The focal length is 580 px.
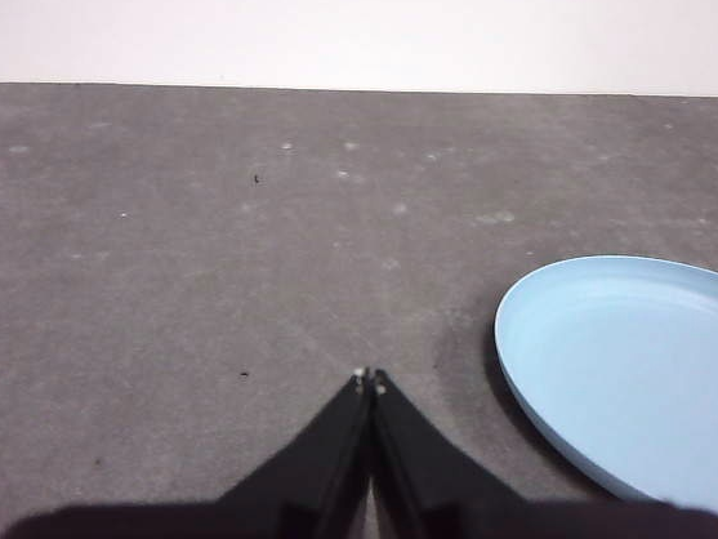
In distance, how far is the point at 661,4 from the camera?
747 mm

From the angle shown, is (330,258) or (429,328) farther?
(330,258)

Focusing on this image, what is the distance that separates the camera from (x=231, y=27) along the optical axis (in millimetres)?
704

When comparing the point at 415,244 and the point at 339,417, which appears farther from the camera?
the point at 415,244

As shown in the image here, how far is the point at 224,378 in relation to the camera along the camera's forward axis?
0.294 meters

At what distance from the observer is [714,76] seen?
0.814 meters

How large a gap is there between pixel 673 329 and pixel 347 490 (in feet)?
1.021

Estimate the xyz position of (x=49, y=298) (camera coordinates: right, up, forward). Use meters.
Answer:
(-0.178, -0.017, 0.343)

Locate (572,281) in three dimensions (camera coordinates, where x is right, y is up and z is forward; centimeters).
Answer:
(13.3, -0.8, 36.1)

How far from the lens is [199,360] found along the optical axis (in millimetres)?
304

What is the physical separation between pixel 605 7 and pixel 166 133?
0.562 meters

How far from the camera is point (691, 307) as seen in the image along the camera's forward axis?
1.176 feet

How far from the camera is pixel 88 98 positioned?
663 mm

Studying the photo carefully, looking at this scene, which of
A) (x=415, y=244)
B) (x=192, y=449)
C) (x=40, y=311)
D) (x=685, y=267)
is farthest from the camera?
(x=415, y=244)

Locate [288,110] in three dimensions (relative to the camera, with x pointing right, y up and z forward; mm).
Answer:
(-81, 182, 671)

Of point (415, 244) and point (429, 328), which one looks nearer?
point (429, 328)

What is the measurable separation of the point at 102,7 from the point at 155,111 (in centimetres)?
15.1

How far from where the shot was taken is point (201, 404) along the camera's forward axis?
0.914 feet

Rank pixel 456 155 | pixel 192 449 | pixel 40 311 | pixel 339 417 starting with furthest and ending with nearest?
pixel 456 155 → pixel 40 311 → pixel 192 449 → pixel 339 417

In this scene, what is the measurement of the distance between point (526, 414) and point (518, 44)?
60.7 centimetres

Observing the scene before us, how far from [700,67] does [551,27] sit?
234mm

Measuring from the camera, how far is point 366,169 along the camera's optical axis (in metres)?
0.539

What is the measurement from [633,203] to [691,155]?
171 millimetres
